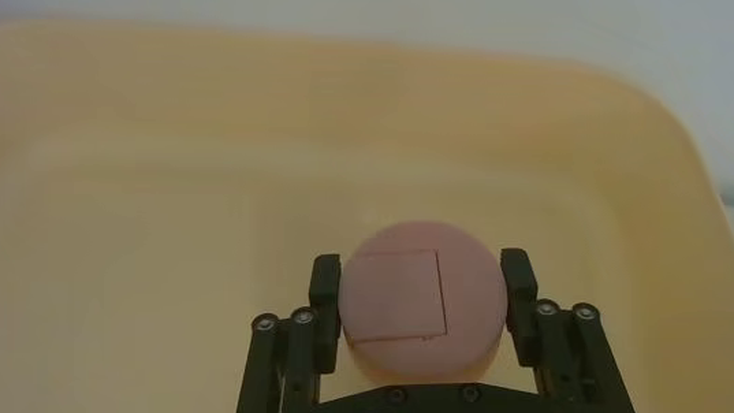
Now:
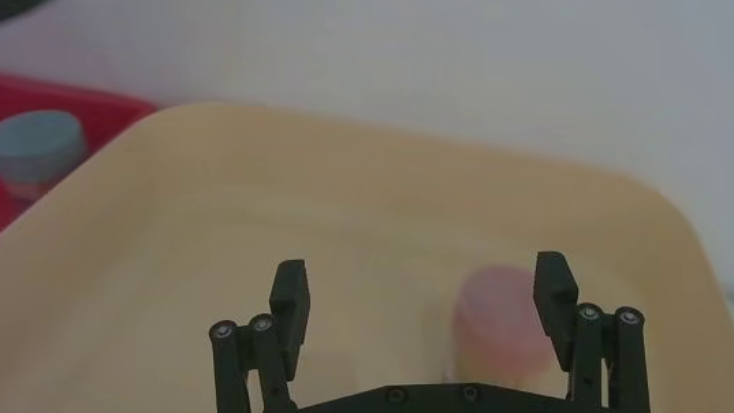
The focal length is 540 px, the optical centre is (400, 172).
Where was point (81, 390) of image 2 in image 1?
out of view
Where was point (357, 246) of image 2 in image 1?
[263, 191]
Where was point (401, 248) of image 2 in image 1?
[320, 188]
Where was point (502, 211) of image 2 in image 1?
[448, 125]
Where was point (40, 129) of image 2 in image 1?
out of view
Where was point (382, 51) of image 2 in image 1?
out of view
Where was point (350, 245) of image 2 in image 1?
[254, 190]
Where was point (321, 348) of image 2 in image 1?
[220, 345]
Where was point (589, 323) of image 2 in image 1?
on the gripper
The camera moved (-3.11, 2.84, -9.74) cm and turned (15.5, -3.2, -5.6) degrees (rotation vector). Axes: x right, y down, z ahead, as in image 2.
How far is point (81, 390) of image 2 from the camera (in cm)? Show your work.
In image 1: out of view, so can't triangulate
Estimated depth ~ 27.8 cm
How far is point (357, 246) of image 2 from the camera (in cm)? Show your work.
In image 1: (263, 191)
Lens distortion: small
With the camera's turn undone = (263, 191) rotated by (-15.5, 3.2, 5.6) degrees = (281, 328)
Shift in y = 328 - 246 = 82 px
Pixels from centre = 328 - 172 = 156 px
Depth = (focal length * move down - pixels from centre * move ahead) / shift = (540 * 2.84 - 156 * (-9.74)) / 82 = (1533.6 - (-1519.44)) / 82 = 3053.04 / 82 = 37.2 cm
